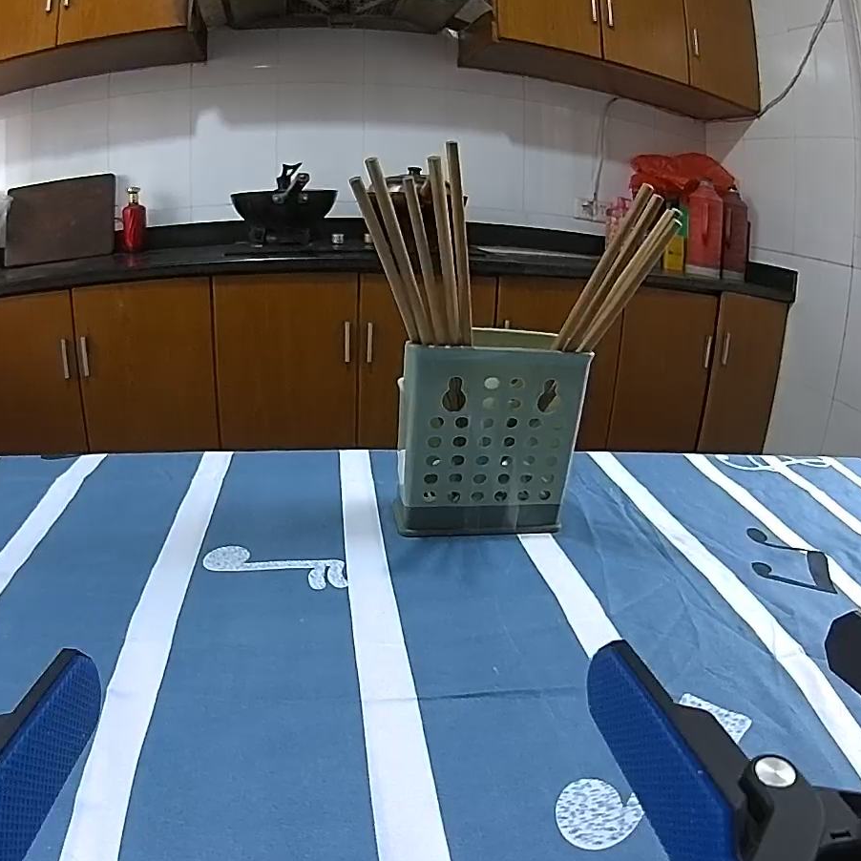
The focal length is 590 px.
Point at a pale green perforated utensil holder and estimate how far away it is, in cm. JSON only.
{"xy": [487, 415], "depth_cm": 39.6}
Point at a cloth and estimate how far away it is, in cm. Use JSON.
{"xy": [348, 837], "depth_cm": 20.7}
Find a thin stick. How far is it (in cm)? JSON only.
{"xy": [359, 191], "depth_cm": 30.1}
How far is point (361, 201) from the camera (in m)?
0.31
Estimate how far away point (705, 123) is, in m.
1.80
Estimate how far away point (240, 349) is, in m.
1.49
